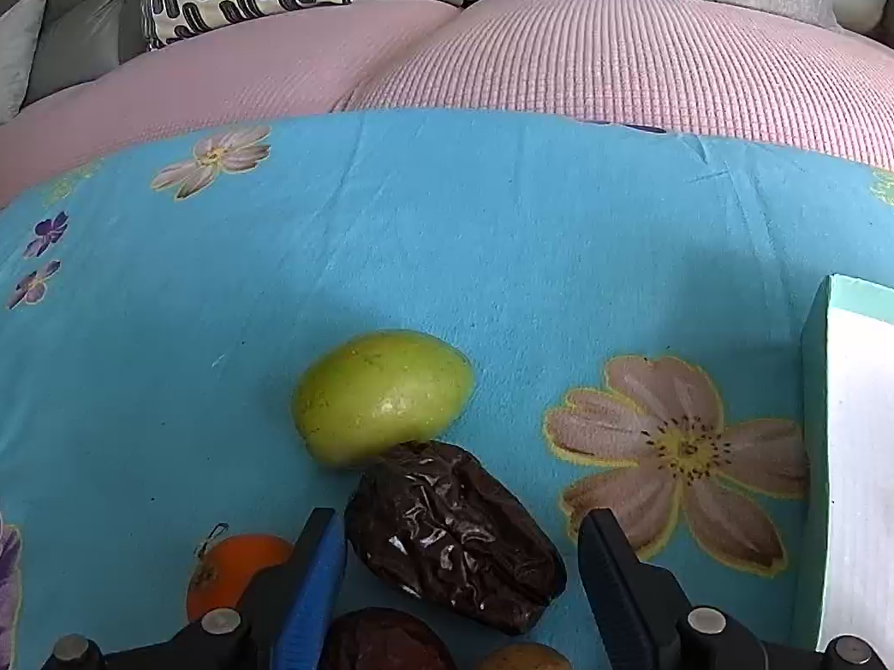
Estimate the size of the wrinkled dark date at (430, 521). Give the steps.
True size ≈ 5.3 cm
Endpoints: (371, 464), (535, 623)
Size in the image = √((535 − 371)² + (623 − 464)²) = 228 px
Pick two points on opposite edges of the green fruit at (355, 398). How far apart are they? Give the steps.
True size ≈ 5.1 cm
Endpoints: (293, 419), (469, 363)
Size in the image = √((469 − 293)² + (419 − 363)²) = 185 px
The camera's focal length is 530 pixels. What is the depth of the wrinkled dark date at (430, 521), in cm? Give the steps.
Distance = focal length × true size / size in the image = 530 × 5.3 / 228 = 12.3 cm
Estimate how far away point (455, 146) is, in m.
0.25
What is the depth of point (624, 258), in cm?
19.0
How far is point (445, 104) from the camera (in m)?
0.34
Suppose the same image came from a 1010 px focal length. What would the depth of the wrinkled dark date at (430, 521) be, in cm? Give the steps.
Distance = focal length × true size / size in the image = 1010 × 5.3 / 228 = 23.5 cm
